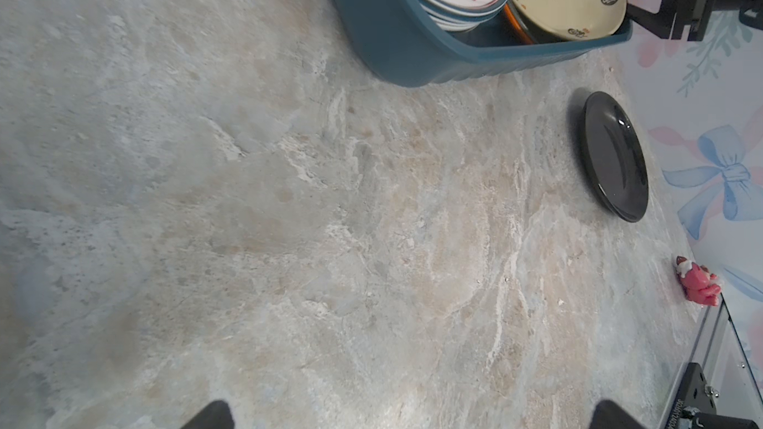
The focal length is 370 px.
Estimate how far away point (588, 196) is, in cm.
40.9
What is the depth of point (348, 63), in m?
0.245
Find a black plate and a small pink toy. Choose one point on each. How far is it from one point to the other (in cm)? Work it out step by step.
Black plate: at (614, 162), depth: about 44.8 cm
Small pink toy: at (703, 288), depth: about 49.9 cm
Difference in the image plane: about 21.2 cm
Depth difference = 49.9 - 44.8 = 5.1 cm
Distance = sqrt(difference in the image plane^2 + depth difference^2) = sqrt(21.2^2 + 5.1^2) = 21.8 cm
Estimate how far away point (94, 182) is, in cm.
15.2
